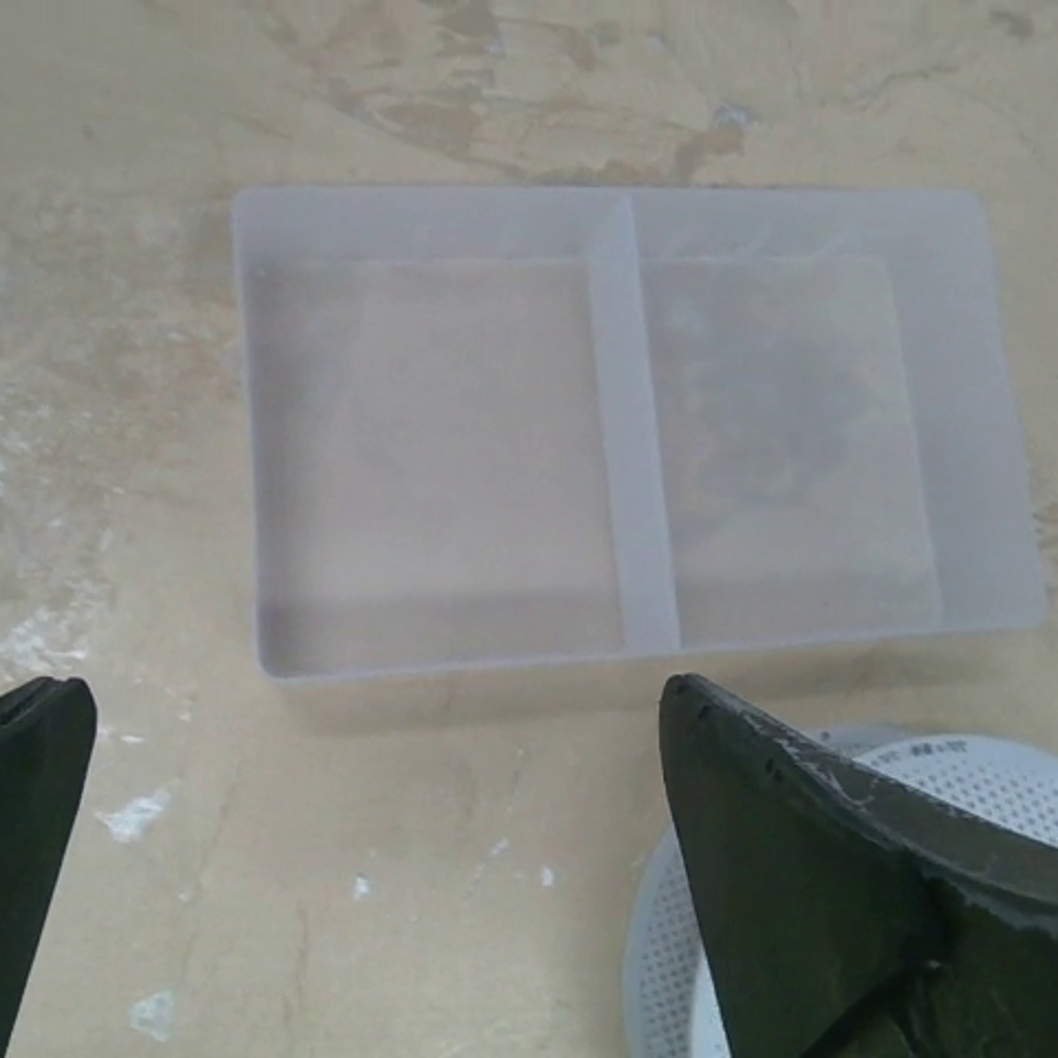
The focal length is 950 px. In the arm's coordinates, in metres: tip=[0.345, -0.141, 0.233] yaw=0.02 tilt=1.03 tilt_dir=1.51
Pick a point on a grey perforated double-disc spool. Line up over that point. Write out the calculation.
Grey perforated double-disc spool: pixel (995, 776)
Where the gripper would land: (319, 714)
Error right in the image ≈ 0.230 m
Error up in the image ≈ -0.021 m
Image right, in the arm's axes = (cos(yaw), sin(yaw)) = (cos(0.02), sin(0.02)) = (1.000, 0.020)
Image up, in the arm's axes = (-sin(yaw), cos(yaw)) = (-0.020, 1.000)
Move = error right * image right + error up * image up = 0.230 * (1.000, 0.020) + (-0.021) * (-0.020, 1.000) = (0.230, -0.016) m
New position = tip + move = (0.345, -0.141) + (0.230, -0.016) = (0.575, -0.157) m
Length of the move = sqrt(0.230^2 + (-0.016)^2) = 0.231 m
Lined up already (within 0.02 m)? 0.231 >= 0.02, so no
